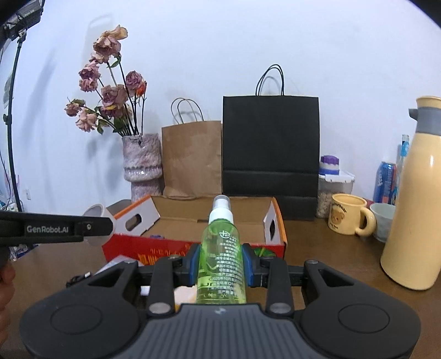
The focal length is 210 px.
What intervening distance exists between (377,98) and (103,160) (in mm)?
1104

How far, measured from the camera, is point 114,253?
344mm

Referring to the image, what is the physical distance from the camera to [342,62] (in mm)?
470

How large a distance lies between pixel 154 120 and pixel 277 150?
45.6 centimetres

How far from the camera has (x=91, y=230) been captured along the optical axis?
0.144m

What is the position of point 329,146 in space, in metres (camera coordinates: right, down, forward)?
(0.345, -0.169, 0.574)

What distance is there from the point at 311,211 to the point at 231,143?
287 mm

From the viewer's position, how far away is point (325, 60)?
482 millimetres

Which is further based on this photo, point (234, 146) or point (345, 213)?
point (234, 146)

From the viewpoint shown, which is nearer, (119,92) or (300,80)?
(119,92)

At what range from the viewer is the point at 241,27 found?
1.669 ft

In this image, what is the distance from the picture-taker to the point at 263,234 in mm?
469

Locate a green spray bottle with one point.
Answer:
[220, 265]

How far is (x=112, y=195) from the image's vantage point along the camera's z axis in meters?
0.833

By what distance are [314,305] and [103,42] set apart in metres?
0.570

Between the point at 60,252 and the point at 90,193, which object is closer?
the point at 60,252

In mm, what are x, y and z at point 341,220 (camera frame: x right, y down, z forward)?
(292, 50, 437)

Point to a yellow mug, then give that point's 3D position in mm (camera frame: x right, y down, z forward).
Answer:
(350, 218), at (310, 44, 421)

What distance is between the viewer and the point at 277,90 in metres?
0.562
